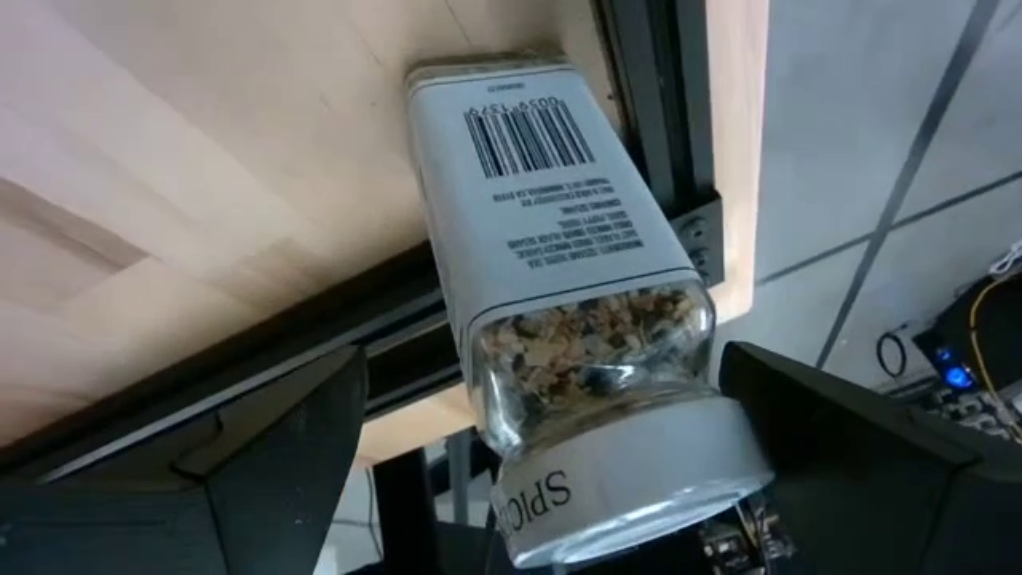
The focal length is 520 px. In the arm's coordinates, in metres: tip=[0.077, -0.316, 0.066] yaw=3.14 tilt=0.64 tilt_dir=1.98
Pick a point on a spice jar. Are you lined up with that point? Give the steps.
Spice jar: pixel (559, 264)
Spot straight below the gripper: (472, 153)
Offset right in the image ≈ 0.001 m
Offset up in the image ≈ 0.027 m (as if seen from straight overhead; perspective puts the point's pixel below the landing spot)
Image right, in the arm's axes = (cos(yaw), sin(yaw)) = (cos(3.14), sin(3.14)) = (-1.000, 0.002)
Image up, in the arm's axes = (-sin(yaw), cos(yaw)) = (-0.002, -1.000)
Move = offset right · image right + offset up · image up = 0.001 · (-1.000, 0.002) + 0.027 · (-0.002, -1.000) = (-0.001, -0.027) m
New position = tip + move = (0.077, -0.316) + (-0.001, -0.027) = (0.076, -0.343) m
Distance to move = √((-0.001)² + (-0.027)²) = 0.027 m
Lined up (within 0.02 m)? 0.027 ≥ 0.02, so no
